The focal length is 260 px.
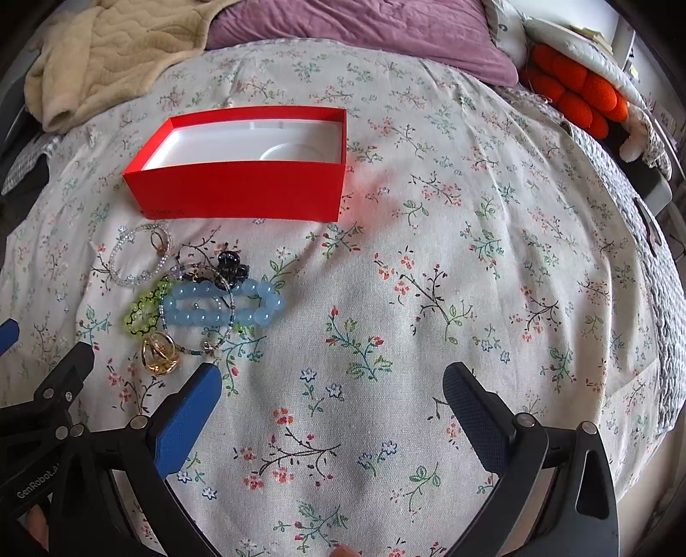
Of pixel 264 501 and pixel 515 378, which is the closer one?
pixel 264 501

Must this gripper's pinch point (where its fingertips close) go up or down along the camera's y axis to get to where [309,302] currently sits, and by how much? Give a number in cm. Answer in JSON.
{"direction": "up", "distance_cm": 2.9}

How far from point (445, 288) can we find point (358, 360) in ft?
0.273

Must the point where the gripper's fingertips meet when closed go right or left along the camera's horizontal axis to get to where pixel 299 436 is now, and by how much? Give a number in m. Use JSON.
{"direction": "left", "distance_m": 0.022}

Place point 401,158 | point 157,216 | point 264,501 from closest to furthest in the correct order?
point 264,501
point 157,216
point 401,158

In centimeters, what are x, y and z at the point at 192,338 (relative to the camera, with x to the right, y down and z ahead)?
(-9.6, 3.2, 15.6)

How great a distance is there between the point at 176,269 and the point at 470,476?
25.2 cm

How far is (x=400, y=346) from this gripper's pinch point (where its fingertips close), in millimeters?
53

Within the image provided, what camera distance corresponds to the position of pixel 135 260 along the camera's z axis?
174 mm

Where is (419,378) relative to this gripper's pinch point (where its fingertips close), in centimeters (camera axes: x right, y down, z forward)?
(5.1, 1.9, 2.3)

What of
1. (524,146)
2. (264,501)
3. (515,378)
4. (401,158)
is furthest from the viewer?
(524,146)

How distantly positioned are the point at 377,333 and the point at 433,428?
2.79 inches

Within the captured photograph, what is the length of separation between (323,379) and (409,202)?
6.23 inches

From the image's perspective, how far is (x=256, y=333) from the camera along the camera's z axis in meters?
0.163

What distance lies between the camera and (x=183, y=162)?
0.599 ft

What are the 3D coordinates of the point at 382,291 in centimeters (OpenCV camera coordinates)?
(3.1, 0.1, 17.4)

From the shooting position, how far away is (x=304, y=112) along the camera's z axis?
19.8cm

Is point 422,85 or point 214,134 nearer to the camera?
point 214,134

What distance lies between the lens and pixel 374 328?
0.166m

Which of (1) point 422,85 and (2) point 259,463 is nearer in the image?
(2) point 259,463

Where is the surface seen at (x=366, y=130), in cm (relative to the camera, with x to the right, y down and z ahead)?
(3.6, -18.4, 26.2)

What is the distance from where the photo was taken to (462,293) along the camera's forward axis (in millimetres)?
180

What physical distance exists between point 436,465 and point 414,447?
20 millimetres

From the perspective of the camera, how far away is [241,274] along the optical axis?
0.170 m

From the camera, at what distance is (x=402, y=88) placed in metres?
0.306

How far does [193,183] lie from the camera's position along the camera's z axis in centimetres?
16.3

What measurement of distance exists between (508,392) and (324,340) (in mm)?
136
